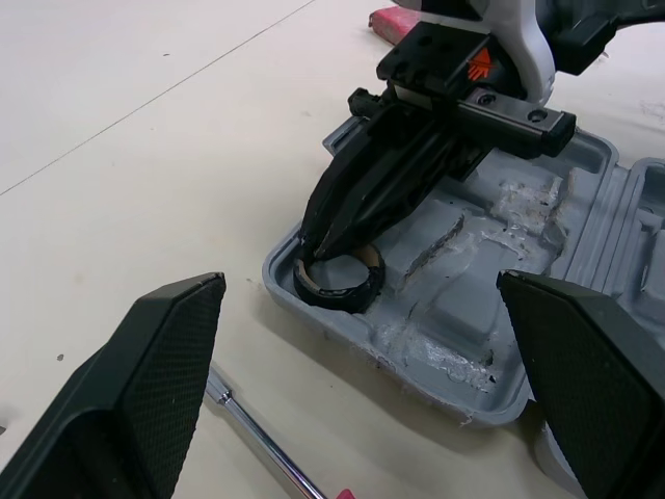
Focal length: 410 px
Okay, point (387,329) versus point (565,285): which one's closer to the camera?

Point (565,285)

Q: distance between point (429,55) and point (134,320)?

0.141 m

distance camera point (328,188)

0.168 m

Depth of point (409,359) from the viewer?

0.172 m

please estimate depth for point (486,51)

0.149 m

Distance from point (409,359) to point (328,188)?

0.079 m

